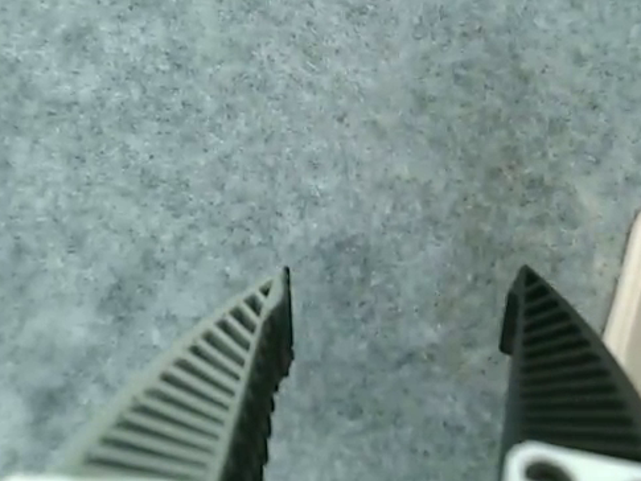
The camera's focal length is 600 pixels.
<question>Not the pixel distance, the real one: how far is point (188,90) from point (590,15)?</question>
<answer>Somewhere around 5.0 inches.</answer>
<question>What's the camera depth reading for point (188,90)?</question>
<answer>6.7 inches from the camera.</answer>
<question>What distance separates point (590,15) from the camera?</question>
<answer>7.2 inches from the camera.</answer>
